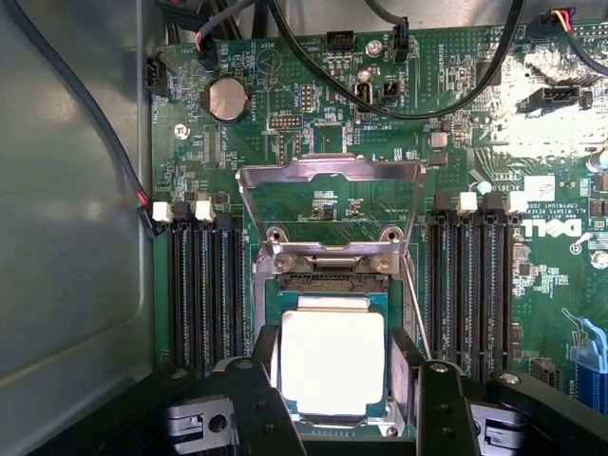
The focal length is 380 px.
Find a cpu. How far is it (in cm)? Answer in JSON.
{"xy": [332, 361], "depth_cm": 14.0}
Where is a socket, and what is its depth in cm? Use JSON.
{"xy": [327, 282], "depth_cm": 17.5}
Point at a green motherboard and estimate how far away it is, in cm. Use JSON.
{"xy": [284, 132], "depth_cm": 18.1}
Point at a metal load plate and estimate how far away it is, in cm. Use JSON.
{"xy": [332, 169], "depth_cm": 12.1}
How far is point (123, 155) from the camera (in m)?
0.16
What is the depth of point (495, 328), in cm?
17.0
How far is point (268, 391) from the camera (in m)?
0.09
